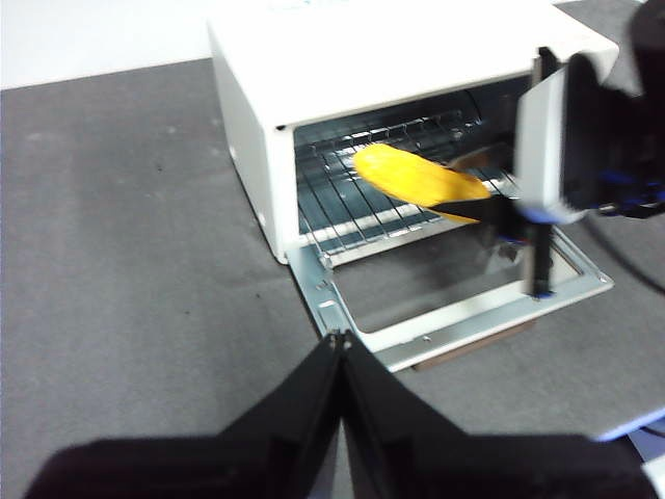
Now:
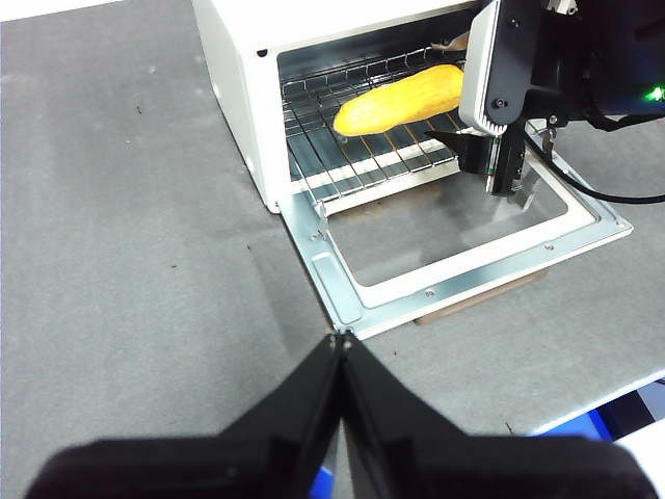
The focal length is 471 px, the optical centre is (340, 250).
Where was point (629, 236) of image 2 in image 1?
[611, 290]
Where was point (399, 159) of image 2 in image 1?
[398, 216]
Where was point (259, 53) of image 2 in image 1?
[278, 128]
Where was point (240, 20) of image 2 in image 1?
[261, 98]
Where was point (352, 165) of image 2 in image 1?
[356, 221]
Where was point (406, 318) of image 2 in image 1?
[405, 364]
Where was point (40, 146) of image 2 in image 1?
[65, 198]
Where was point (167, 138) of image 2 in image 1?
[184, 194]
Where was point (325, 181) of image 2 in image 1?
[331, 235]
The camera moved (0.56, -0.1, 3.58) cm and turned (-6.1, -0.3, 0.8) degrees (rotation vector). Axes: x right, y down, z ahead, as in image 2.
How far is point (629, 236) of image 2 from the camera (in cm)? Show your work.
In image 1: (611, 290)
Lens distortion: small
With the camera's turn undone = (611, 290) rotated by (6.1, 0.3, -0.8) degrees = (614, 236)
Shift in x = 614 − 629 = -15 px
Pixels from centre = 614 − 340 = 274 px
Depth = (focal length × move right − pixels from centre × move ahead) ÷ shift = (471 × 0.56 − 274 × 3.58) ÷ (-15) = (263.76 − 980.92) ÷ (-15) = -717.16 ÷ (-15) = 47.8 cm
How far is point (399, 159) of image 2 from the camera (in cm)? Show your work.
In image 1: (398, 216)
Lens distortion: small
With the camera's turn undone = (398, 216) rotated by (6.1, 0.3, -0.8) degrees = (400, 164)
Shift in y = 164 − 159 = 5 px, too small to triangulate
Depth by eye ≈ 48.2 cm
